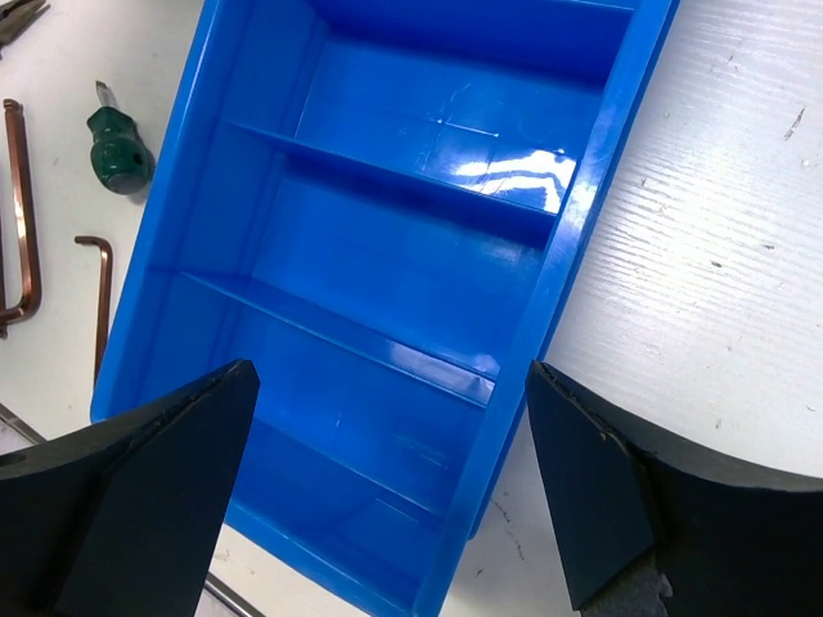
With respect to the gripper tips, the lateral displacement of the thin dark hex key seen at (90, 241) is 23.6 cm left.
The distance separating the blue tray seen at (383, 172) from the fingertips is 12.4 cm.
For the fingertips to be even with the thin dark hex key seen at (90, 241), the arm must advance 19.7 cm.
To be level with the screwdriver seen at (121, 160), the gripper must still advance 20.7 cm.
